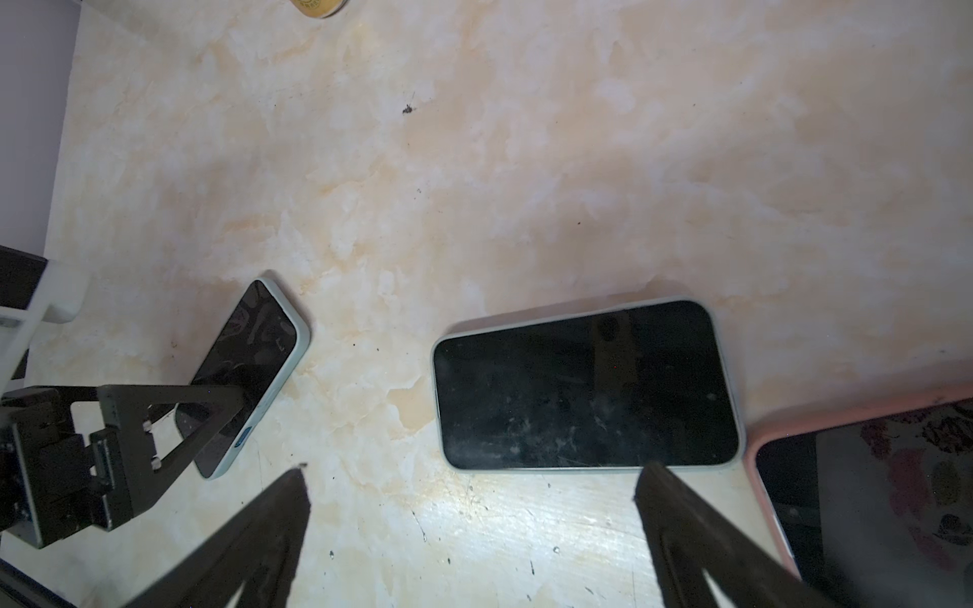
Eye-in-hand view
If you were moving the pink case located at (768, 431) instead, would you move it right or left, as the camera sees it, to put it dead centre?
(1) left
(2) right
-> (1)
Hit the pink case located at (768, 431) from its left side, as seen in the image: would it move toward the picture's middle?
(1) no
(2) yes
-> (1)
